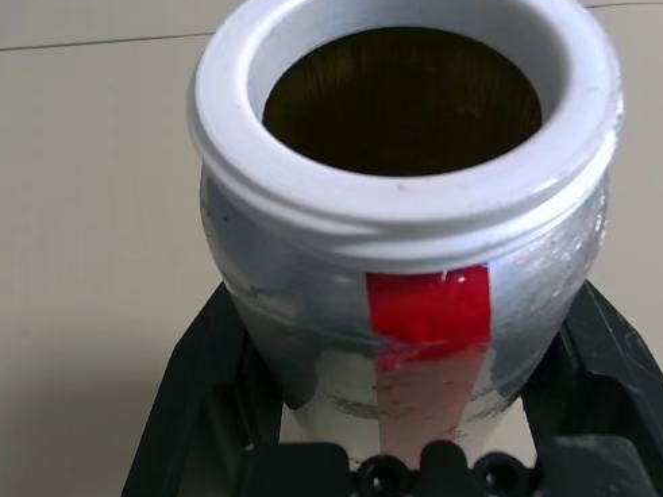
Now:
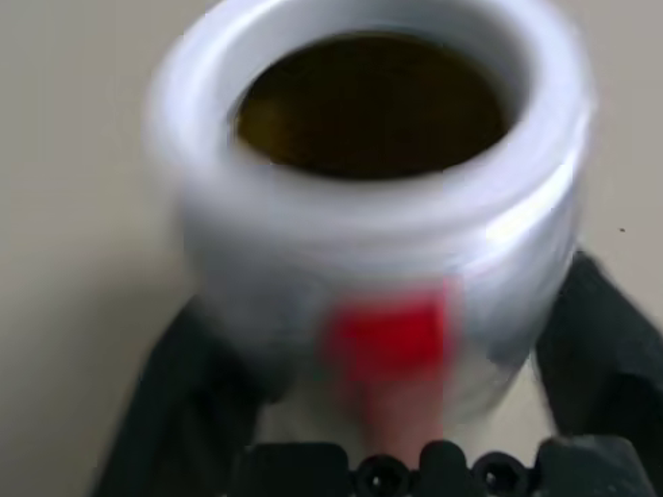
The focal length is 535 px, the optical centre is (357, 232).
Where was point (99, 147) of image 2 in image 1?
hidden
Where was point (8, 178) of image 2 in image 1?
[161, 265]
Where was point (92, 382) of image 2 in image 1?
hidden
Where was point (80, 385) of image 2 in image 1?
hidden
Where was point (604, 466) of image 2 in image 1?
on the gripper
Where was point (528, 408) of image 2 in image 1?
out of view
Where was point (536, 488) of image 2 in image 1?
on the gripper
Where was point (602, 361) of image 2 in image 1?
on the gripper
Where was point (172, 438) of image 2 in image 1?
on the gripper
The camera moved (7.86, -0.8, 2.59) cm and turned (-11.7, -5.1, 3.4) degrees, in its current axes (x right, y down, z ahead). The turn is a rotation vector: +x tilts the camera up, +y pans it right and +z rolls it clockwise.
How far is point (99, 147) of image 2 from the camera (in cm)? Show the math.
Same point in image 1: hidden, so can't triangulate
Depth: about 22.6 cm
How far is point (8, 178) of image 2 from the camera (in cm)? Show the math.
Same point in image 1: (161, 265)
Lens distortion: small
With the camera's turn undone = (161, 265) rotated by (11.7, 5.1, -3.4) degrees = (212, 166)
Disparity in x = 212 - 8 = 204 px
Pixels from centre = 212 - 357 = -145 px
Depth = (focal length * move right - pixels from centre * move ahead) / disparity = (535 * 7.86 - (-145) * 2.59) / 204 = (4205.1 - (-375.55)) / 204 = 4580.65 / 204 = 22.5 cm
